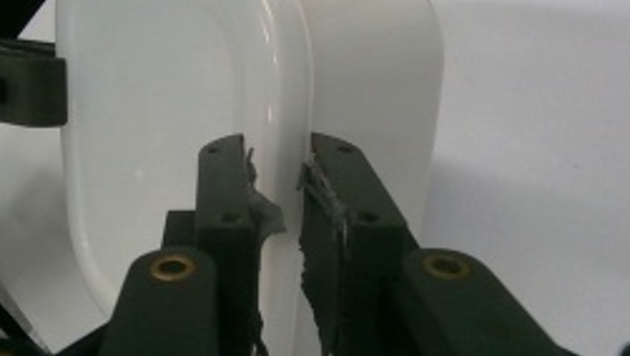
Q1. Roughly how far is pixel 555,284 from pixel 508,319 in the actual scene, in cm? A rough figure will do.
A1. They're about 11cm apart.

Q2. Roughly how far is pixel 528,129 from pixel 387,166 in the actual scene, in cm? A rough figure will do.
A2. They're about 5cm apart.

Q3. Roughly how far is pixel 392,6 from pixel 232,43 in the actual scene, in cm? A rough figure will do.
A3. They're about 6cm apart.

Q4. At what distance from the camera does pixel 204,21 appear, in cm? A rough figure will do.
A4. Roughly 13cm.

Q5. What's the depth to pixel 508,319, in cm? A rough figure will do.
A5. It's 7cm away.

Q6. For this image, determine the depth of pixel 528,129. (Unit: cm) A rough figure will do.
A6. 19cm, roughly.

